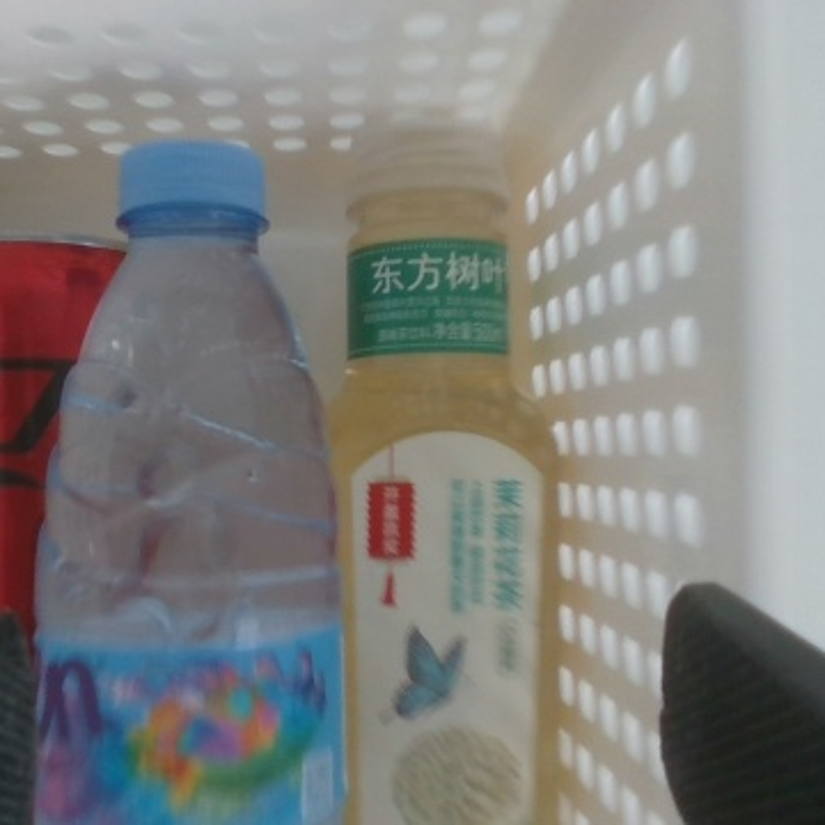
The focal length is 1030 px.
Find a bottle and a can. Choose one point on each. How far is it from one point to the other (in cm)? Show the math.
Bottle: at (189, 564), depth ~ 20.7 cm
Can: at (14, 287), depth ~ 26.3 cm
Gap across the image ~ 8.1 cm
Depth gap = 26.3 - 20.7 = 5.6 cm
Distance = sqrt(gap across the image**2 + depth gap**2) = sqrt(8.1**2 + 5.6**2) = 9.8 cm
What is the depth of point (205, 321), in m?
0.216
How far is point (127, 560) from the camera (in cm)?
20.7
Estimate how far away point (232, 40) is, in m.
0.229
